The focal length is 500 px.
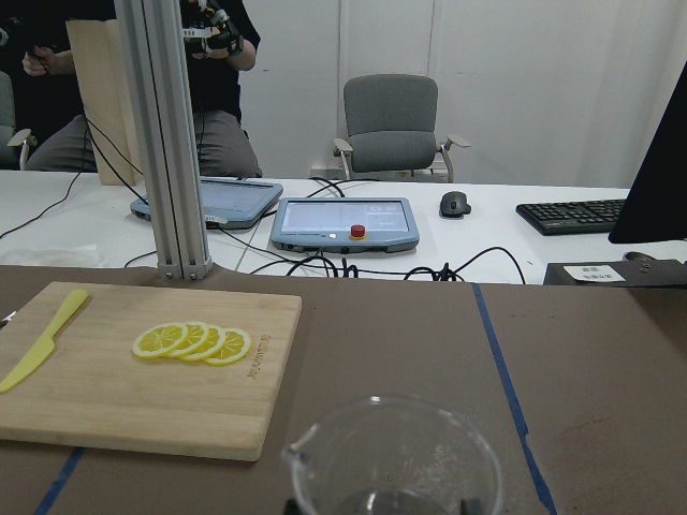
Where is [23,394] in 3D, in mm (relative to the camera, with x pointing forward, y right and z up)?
(468, -305, -131)

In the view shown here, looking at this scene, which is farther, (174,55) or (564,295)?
(564,295)

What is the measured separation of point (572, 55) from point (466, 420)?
2.339 metres

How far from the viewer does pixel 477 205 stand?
1.210 metres

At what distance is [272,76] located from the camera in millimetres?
2383

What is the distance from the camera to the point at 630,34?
222.4 centimetres

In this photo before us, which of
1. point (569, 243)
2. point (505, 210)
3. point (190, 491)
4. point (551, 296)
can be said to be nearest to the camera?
point (190, 491)

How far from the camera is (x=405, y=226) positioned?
3.366 feet

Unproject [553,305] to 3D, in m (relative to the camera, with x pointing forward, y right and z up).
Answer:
(0.647, 0.272, -0.065)

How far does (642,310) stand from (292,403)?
1.536 feet

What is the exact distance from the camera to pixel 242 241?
1016mm

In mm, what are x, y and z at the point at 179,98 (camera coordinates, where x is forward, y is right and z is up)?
(564, -187, 179)

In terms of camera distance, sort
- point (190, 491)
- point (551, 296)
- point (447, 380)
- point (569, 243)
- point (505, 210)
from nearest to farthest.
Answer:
point (190, 491) → point (447, 380) → point (551, 296) → point (569, 243) → point (505, 210)

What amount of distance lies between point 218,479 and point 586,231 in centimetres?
94.9

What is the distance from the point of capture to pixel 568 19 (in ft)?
7.362

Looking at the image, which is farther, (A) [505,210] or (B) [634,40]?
(B) [634,40]

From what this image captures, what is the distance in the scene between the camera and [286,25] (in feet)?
7.470

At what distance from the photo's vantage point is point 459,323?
24.05 inches

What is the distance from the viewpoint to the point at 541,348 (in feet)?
1.875

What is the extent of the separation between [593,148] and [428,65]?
94.2 centimetres

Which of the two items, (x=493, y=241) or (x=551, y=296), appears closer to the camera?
(x=551, y=296)

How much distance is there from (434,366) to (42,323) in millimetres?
443

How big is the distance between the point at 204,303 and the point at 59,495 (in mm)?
256
